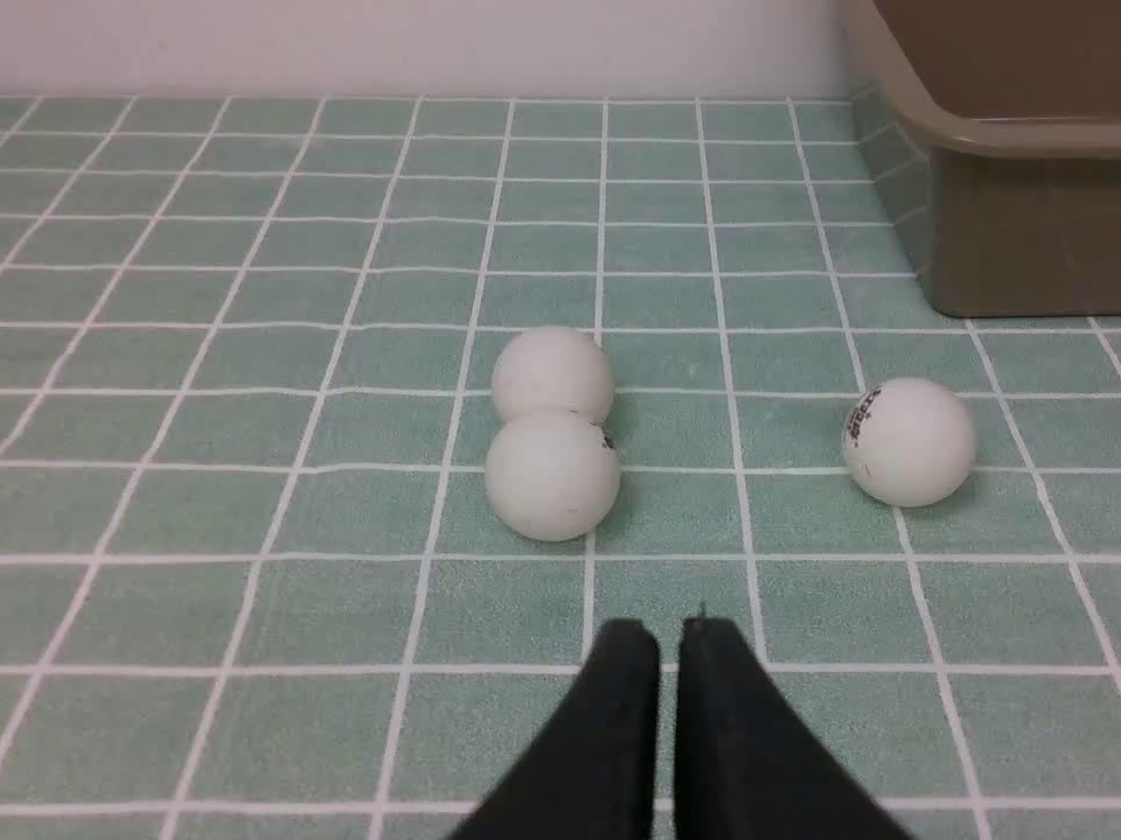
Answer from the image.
**Which has fewer pixel columns between it and the image's left edge: the plain ball seen at (552, 369) or the white table tennis ball seen at (910, 427)?**
The plain ball.

**If the white table tennis ball seen at (910, 427) tows the plain ball seen at (552, 369) behind it, which way is the pair heading in the image, right or left?**
Right.

